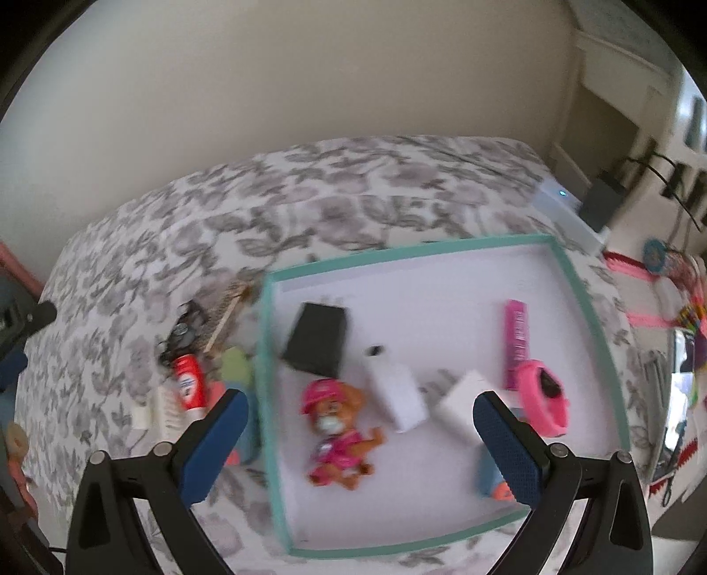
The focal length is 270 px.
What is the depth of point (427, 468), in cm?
17.1
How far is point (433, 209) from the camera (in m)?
0.28
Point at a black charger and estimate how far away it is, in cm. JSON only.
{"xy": [316, 338], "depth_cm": 19.8}
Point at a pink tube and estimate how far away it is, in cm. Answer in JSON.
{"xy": [517, 340], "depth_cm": 19.6}
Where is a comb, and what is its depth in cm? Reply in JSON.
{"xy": [222, 312], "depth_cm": 23.9}
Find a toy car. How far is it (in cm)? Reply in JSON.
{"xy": [181, 332], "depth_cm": 21.8}
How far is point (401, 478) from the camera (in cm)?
17.0
